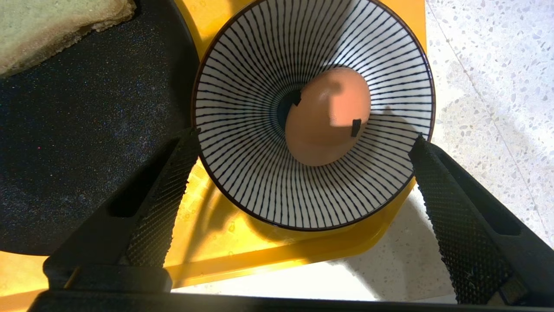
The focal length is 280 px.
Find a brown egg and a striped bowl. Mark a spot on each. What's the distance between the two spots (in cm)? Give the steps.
Brown egg: at (327, 114), depth ≈ 14.4 cm
Striped bowl: at (242, 130), depth ≈ 15.9 cm
Difference in the image plane ≈ 4.6 cm
Depth difference = 15.9 − 14.4 = 1.5 cm
Total distance = √(difference in the image plane² + depth difference²) = √(4.6² + 1.5²) = 4.8 cm
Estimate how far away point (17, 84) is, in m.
0.164
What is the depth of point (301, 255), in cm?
20.6
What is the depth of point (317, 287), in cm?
22.7
